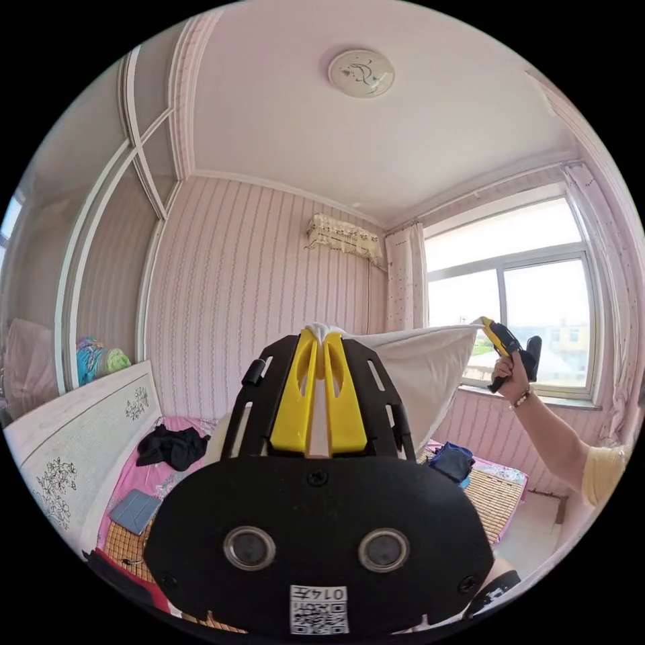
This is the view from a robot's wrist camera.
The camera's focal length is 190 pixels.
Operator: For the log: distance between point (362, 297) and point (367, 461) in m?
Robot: 2.37
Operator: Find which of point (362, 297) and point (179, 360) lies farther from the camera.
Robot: point (362, 297)
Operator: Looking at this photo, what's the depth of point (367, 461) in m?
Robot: 0.05
